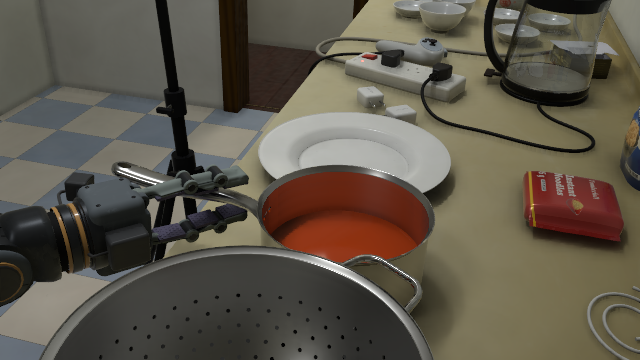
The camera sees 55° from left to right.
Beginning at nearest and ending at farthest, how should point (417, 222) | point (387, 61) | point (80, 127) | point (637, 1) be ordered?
point (417, 222)
point (387, 61)
point (637, 1)
point (80, 127)

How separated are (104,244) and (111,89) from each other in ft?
9.651

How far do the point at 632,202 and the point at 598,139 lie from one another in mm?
192

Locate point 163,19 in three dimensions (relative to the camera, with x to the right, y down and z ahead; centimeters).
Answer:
(-28.7, -29.4, 112.0)

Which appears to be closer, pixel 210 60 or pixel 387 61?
pixel 387 61

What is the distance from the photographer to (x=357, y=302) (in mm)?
452

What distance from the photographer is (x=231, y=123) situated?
302.9cm

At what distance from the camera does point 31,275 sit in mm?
524

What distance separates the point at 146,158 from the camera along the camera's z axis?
2.690 m

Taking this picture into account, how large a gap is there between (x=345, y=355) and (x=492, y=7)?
32.66 inches

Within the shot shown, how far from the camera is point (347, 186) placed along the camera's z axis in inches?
27.39

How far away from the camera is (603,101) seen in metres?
1.124

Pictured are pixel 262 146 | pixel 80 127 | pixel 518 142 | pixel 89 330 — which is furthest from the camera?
pixel 80 127

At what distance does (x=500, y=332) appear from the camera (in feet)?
1.967

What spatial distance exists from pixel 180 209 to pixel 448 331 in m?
1.877

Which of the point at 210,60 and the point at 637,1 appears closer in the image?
the point at 637,1

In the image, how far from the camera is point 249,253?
1.549 ft

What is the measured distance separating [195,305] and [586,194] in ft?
1.738

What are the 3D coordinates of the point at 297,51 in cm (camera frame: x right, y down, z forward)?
(-14.7, -84.2, 400.5)

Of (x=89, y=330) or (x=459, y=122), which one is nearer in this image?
(x=89, y=330)

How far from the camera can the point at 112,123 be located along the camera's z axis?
2.979 metres

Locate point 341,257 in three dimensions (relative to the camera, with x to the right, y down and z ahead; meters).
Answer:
(0.022, 0.081, 0.636)

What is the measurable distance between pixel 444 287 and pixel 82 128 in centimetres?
262.1
